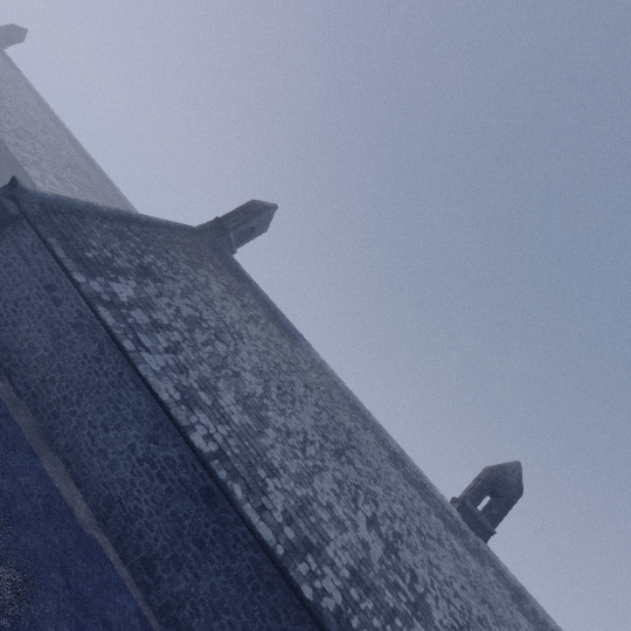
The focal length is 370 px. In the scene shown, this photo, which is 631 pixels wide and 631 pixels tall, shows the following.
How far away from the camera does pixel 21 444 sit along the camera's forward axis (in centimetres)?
914

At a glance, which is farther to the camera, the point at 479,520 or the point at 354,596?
the point at 479,520

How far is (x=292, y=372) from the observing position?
1616 cm

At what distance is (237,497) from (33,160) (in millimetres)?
41049

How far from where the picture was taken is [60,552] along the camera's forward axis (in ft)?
24.7

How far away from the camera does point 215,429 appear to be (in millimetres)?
11229

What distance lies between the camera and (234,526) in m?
9.68

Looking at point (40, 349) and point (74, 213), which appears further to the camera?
point (74, 213)

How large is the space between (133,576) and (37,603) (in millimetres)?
3452

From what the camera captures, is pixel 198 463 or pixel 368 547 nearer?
pixel 198 463

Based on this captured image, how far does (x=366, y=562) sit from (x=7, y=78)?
6220 cm

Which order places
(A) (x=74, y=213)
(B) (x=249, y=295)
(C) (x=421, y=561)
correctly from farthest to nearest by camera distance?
(B) (x=249, y=295)
(A) (x=74, y=213)
(C) (x=421, y=561)

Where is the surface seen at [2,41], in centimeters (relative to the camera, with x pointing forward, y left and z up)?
(5338, 4056, 3546)

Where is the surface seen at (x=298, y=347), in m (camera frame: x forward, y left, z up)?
(18.22, 0.79, -1.64)

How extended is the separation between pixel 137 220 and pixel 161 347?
782 centimetres

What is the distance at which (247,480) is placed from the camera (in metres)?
10.5

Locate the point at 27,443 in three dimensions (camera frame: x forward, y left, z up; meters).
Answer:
(9.41, 7.00, -3.16)

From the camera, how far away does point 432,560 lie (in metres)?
12.8

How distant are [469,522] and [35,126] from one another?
53806 millimetres

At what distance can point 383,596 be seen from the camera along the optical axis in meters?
10.2

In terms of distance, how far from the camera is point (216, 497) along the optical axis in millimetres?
9970

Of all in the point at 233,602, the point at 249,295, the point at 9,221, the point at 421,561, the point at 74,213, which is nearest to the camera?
the point at 233,602

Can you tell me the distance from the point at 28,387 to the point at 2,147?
36.5m
